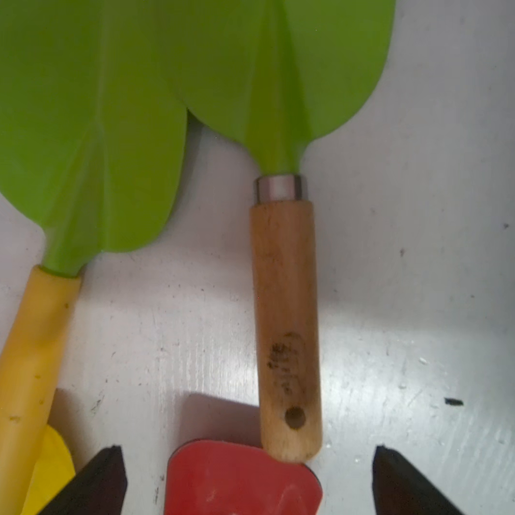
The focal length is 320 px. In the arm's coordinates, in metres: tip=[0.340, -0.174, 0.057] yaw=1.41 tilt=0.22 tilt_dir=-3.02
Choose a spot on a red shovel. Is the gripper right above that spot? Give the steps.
Red shovel: pixel (232, 511)
Spot straight below the gripper: (252, 381)
Offset right in the picture ≈ -0.008 m
Offset up in the picture ≈ -0.056 m
Picture right, in the arm's axes = (cos(yaw), sin(yaw)) = (cos(1.41), sin(1.41)) = (0.160, 0.987)
Picture up, in the arm's axes = (-sin(yaw), cos(yaw)) = (-0.987, 0.160)
Move = offset right * picture right + offset up * picture up = -0.008 * (0.160, 0.987) + (-0.056) * (-0.987, 0.160) = (0.054, -0.017) m
Goal = tip + move = (0.340, -0.174) + (0.054, -0.017) = (0.394, -0.191) m
Length of the move = sqrt(0.054^2 + (-0.017)^2) = 0.057 m
Lined up (within 0.02 m)? 0.057 >= 0.02, so no
